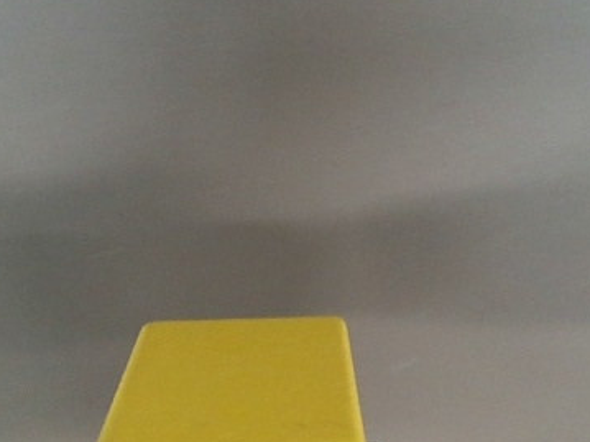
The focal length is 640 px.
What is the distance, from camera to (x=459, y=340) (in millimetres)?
243

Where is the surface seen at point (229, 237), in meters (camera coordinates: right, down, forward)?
(-0.024, 0.006, 0.234)

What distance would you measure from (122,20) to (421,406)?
188 millimetres

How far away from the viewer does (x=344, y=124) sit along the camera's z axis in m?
0.21

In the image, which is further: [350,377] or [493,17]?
[493,17]

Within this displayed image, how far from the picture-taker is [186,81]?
20.6cm

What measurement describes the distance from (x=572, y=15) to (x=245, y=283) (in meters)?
0.14

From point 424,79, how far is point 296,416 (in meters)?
0.12

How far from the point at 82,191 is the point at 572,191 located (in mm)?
170

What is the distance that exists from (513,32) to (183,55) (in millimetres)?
100

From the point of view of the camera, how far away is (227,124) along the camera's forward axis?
212mm

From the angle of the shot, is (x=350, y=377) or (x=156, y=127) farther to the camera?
(x=156, y=127)

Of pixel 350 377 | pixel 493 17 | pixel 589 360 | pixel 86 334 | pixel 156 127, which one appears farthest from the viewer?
pixel 86 334

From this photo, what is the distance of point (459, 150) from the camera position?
0.20 metres

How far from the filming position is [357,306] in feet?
0.79

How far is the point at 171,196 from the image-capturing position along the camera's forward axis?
0.23m

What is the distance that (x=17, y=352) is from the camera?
0.28 metres

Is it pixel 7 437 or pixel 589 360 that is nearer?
pixel 589 360

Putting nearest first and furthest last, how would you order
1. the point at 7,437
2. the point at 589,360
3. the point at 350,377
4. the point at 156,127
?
the point at 350,377 → the point at 156,127 → the point at 589,360 → the point at 7,437

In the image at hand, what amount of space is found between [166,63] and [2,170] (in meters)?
0.08

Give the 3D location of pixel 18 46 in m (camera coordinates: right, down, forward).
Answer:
(-0.090, -0.057, 0.208)

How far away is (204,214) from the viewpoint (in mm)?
231

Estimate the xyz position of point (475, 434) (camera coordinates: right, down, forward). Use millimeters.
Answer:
(77, 91, 268)
